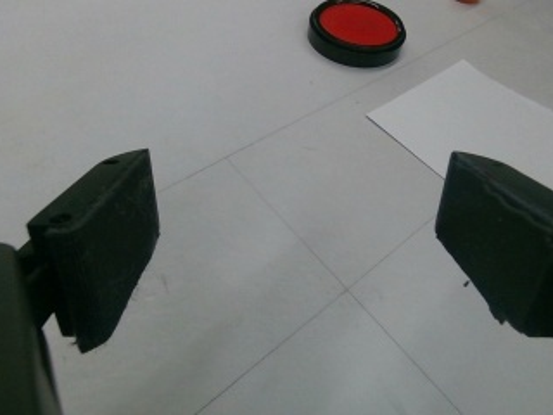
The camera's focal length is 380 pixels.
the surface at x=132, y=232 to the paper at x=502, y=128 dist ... 9.3 in
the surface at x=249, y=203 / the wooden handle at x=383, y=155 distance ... Wooden handle not found
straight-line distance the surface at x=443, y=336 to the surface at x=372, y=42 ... 7.6 in
